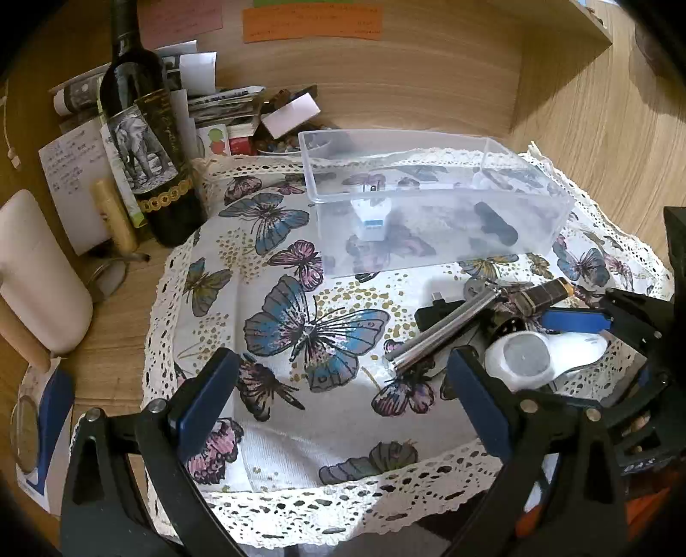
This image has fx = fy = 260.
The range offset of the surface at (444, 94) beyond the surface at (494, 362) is 24.1 centimetres.
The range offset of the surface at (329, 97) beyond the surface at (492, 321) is 18.3 centimetres.
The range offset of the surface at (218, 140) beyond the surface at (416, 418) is 11.9 centimetres.
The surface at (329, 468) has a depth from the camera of 11.0 centimetres.
